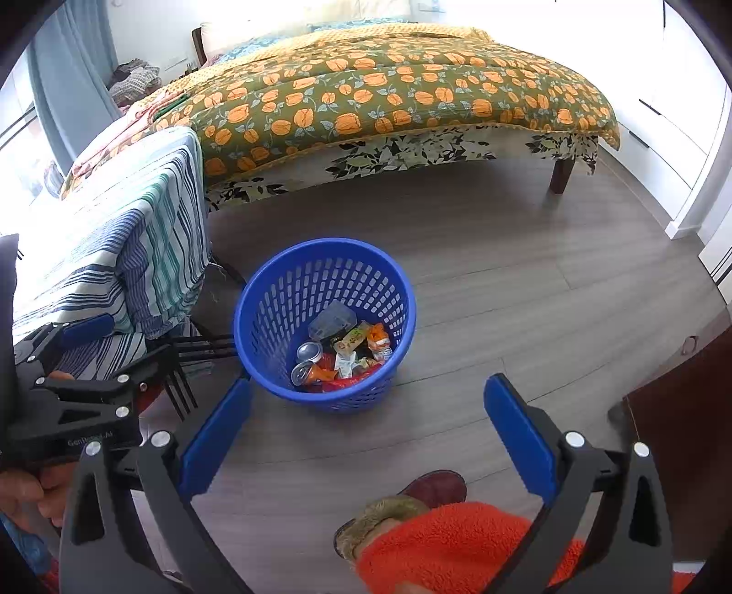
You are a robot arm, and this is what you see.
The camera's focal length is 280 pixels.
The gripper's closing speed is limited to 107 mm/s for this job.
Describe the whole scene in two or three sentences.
A gripper is held over the floor of a bedroom, with a round blue basket of litter in front of it. Behind the basket is a bed with a patterned cover, and striped fabric hangs at the left. Part of a person in red fluffy clothing shows at the bottom.

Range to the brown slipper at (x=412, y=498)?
Around 38.4 cm

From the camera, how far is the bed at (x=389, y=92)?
Around 45.4 cm

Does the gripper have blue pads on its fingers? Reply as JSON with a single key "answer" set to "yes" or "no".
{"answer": "yes"}

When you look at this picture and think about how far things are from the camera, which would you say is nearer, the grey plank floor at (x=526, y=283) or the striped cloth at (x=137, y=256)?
The striped cloth

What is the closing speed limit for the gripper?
The gripper's closing speed limit is 107 mm/s.

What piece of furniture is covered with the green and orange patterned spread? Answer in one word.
Bed

